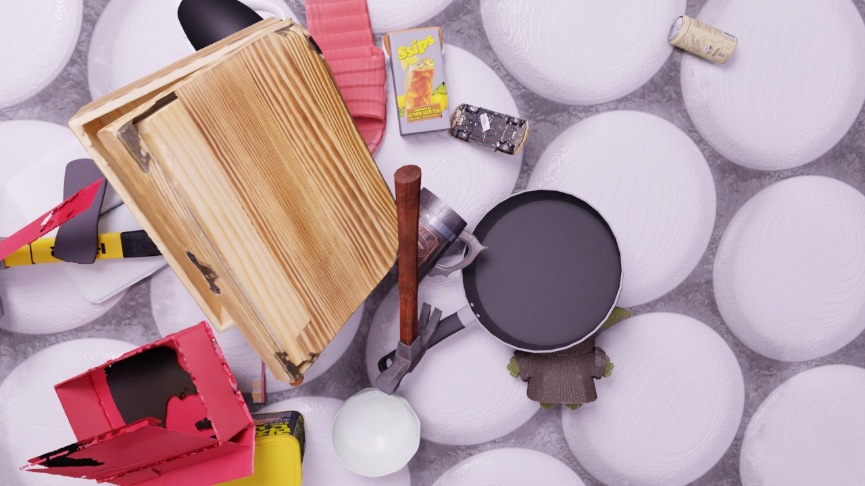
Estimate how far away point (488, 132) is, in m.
0.77
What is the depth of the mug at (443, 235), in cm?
78.7
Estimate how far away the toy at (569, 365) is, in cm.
82.5
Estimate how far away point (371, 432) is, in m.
0.79
